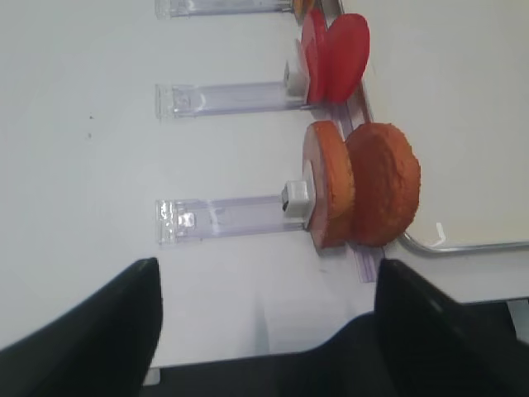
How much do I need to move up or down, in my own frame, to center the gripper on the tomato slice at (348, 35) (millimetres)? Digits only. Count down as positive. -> -58
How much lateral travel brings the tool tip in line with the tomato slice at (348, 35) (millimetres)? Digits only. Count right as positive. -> 74
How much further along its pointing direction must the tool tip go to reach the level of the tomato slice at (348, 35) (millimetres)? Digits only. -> 270
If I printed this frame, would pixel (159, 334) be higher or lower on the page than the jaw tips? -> lower
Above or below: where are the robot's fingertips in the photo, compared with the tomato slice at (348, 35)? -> below
